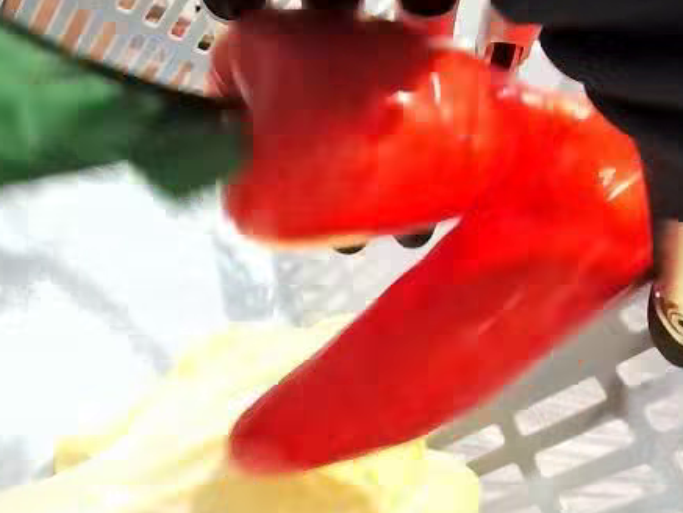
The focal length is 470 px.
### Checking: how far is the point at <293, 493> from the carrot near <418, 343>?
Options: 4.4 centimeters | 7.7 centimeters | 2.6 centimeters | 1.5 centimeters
7.7 centimeters

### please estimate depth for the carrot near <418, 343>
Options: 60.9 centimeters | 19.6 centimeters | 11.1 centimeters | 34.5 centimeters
11.1 centimeters

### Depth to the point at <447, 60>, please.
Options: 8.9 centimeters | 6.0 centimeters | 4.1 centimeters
8.9 centimeters

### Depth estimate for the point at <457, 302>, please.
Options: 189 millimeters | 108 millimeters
108 millimeters

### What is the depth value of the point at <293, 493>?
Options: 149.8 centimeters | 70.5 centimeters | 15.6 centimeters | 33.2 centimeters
15.6 centimeters

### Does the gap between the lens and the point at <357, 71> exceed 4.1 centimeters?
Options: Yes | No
Yes

